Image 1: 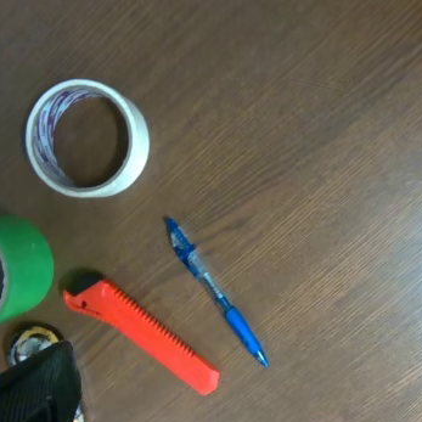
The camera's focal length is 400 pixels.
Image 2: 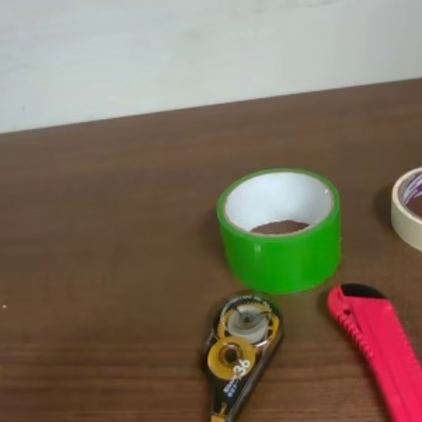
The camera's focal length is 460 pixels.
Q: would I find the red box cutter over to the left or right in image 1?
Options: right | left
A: left
